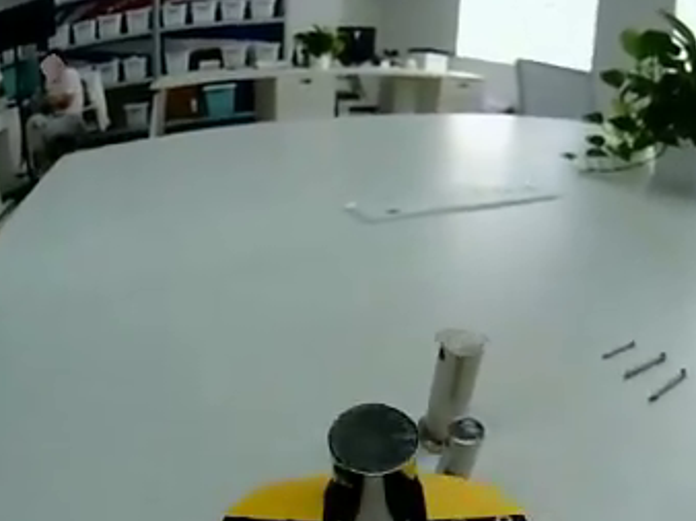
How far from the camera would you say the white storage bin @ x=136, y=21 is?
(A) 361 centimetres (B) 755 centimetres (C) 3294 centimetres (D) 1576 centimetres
A
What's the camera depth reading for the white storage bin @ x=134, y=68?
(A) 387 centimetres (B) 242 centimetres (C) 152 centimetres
A
